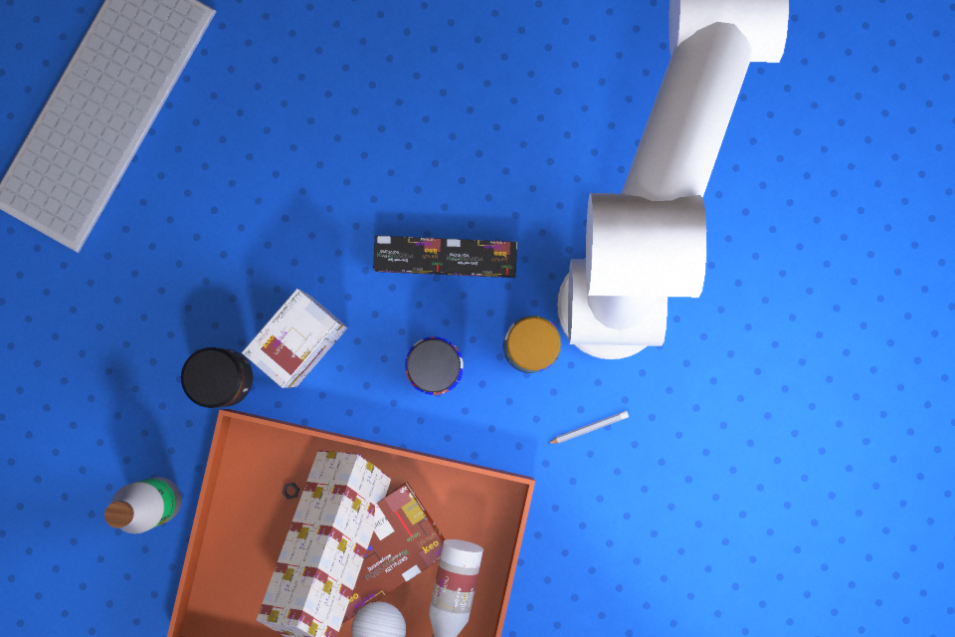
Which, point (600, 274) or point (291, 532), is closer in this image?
point (600, 274)

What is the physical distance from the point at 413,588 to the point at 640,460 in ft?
1.091

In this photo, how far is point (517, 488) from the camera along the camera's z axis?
206.9 cm

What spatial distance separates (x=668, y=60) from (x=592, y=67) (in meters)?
0.098

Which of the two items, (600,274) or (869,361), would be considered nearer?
(600,274)

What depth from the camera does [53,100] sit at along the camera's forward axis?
6.816 ft

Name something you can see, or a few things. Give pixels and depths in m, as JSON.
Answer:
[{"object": "keyboard", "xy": [100, 114], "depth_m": 2.074}, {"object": "can", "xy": [216, 377], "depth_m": 1.967}]

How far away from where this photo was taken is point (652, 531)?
206.9 centimetres

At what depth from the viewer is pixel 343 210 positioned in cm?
208.6

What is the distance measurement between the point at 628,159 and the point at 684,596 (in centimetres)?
56.4

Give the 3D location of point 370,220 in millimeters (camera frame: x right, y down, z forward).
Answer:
(-138, -126, 2085)

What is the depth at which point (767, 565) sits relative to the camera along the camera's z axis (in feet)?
6.783

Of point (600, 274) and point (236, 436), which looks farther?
point (236, 436)

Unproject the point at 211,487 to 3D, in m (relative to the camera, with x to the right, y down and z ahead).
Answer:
(-0.335, 0.212, 2.037)

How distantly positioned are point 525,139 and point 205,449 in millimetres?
572

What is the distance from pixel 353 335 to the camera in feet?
6.822

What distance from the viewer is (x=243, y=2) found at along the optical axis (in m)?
2.097

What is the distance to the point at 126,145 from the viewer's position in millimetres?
2072
